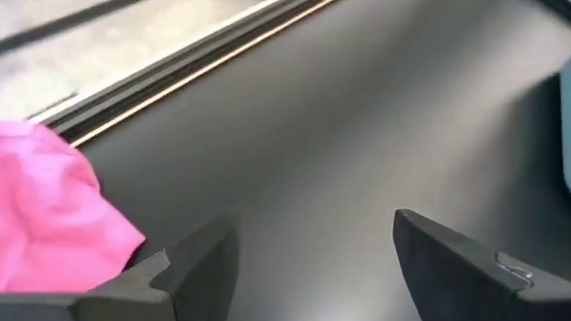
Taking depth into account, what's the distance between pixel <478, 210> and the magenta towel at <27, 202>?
38.2 cm
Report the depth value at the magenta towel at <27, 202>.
21.8 cm
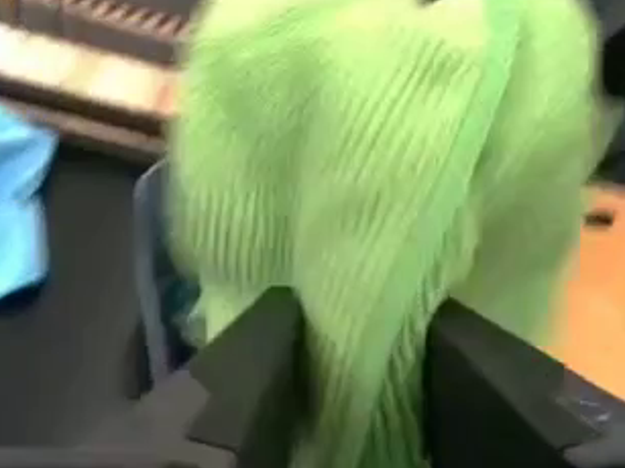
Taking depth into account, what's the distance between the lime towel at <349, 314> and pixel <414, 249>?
1.3 cm
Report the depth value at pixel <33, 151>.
56.8 cm
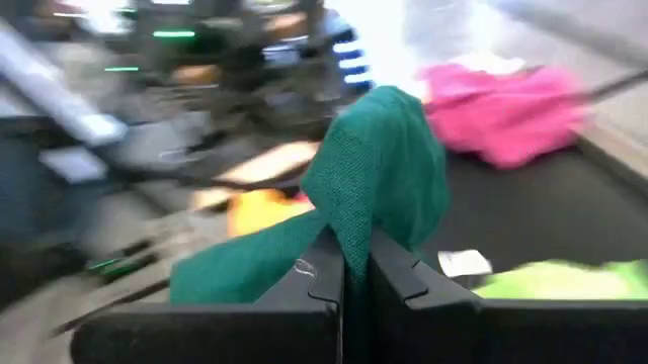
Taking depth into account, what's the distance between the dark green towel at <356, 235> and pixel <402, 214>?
3.5 cm
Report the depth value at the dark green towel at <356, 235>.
8.5 cm
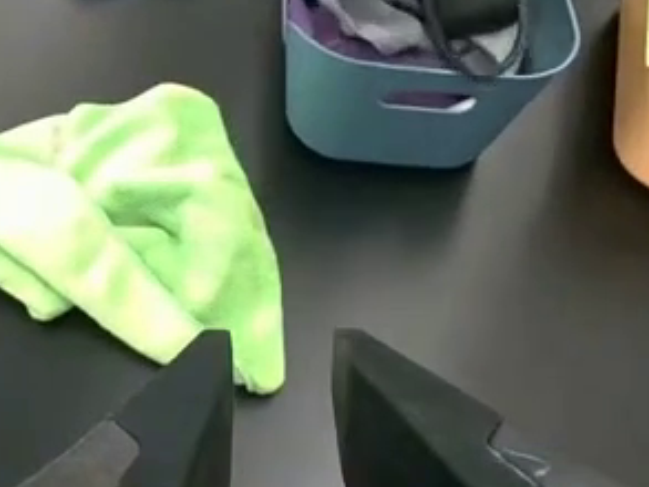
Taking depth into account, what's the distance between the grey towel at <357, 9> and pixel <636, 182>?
26.0 cm
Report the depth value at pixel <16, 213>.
42.2 cm
